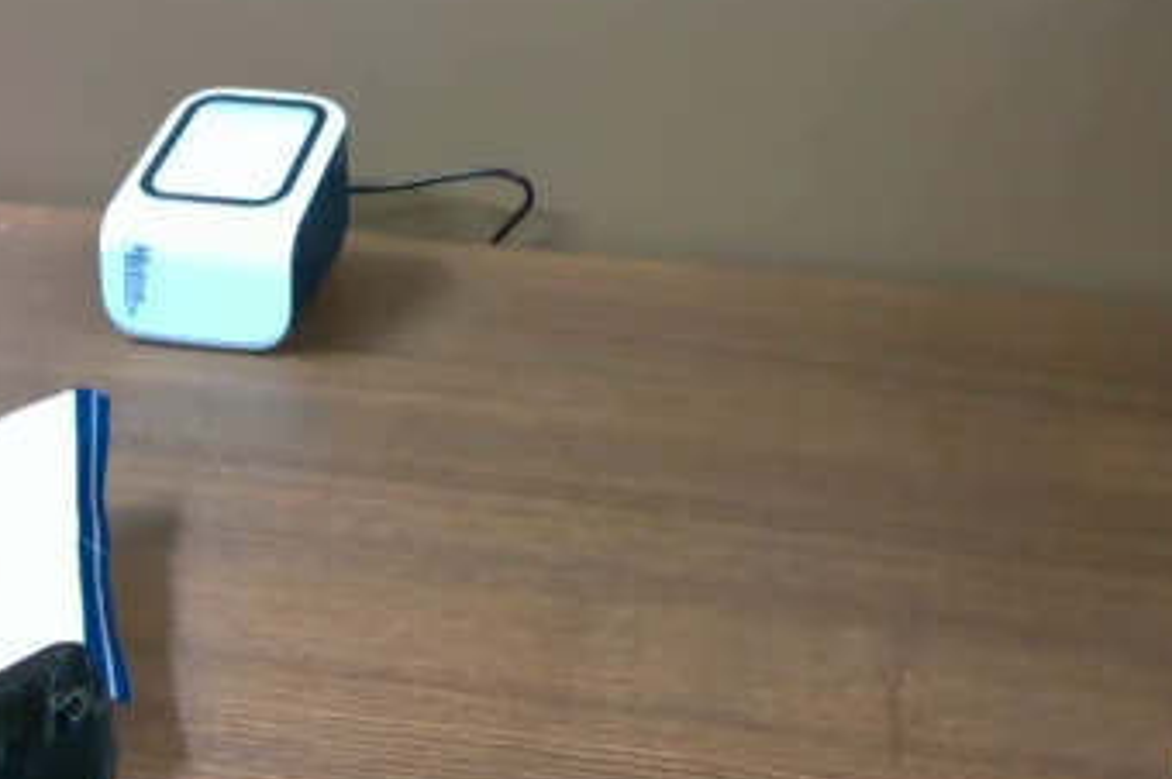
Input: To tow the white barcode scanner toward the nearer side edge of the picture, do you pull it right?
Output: No.
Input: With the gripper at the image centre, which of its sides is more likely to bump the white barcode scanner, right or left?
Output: Left.
